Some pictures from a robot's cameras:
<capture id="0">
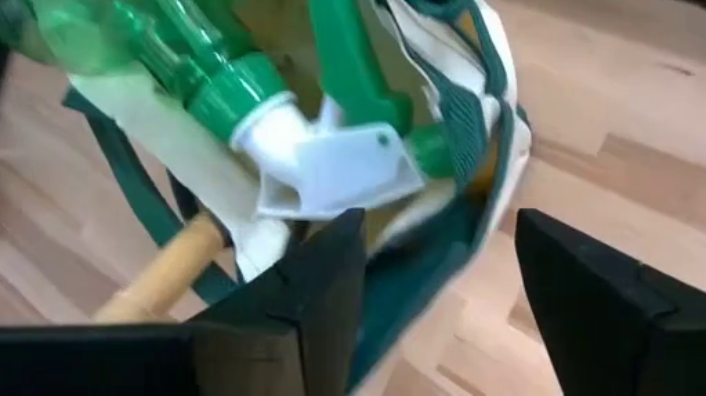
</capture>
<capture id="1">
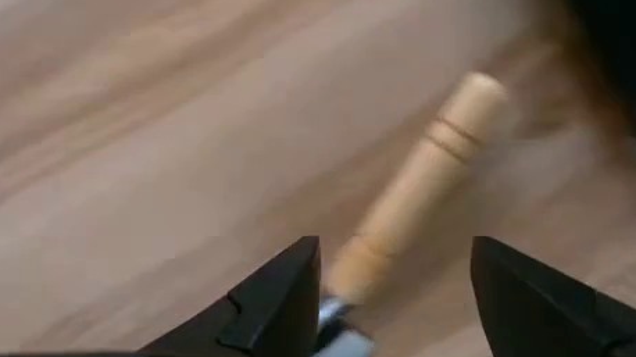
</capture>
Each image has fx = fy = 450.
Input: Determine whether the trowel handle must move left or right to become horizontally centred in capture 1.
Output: left
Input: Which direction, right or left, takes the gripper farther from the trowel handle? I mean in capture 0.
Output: right
